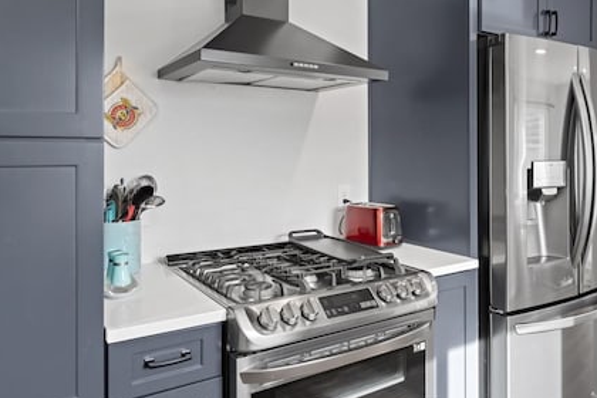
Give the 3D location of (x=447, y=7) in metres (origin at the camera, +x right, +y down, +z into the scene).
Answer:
(0.67, -0.86, 2.21)

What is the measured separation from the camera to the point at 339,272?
1.90 metres

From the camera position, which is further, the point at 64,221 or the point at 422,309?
the point at 422,309

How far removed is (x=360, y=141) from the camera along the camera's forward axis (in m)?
2.71

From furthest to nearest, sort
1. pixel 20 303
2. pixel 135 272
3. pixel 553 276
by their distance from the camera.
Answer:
pixel 553 276
pixel 135 272
pixel 20 303

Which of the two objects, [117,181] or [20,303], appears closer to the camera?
[20,303]

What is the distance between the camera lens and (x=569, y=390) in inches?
93.3

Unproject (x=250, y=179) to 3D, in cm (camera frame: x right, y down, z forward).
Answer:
(-23, -9, 238)

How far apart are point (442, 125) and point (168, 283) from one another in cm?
137

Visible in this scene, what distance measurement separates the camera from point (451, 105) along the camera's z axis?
2.23 m

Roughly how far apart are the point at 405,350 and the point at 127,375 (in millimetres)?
1009

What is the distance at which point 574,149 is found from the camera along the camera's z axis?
227 cm

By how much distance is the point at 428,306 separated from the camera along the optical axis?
6.38ft

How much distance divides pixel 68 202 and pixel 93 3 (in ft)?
1.80

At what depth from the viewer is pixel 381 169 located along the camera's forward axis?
105 inches

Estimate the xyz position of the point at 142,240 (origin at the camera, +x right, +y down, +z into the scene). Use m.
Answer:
(-0.65, 0.17, 2.11)

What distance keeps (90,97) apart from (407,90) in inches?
62.4

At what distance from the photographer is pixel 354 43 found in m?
2.65

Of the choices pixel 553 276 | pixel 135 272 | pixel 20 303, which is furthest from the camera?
pixel 553 276

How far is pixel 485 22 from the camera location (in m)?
2.14

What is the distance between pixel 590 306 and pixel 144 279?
79.3 inches

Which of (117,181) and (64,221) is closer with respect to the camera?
(64,221)

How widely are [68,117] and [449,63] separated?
5.29 feet
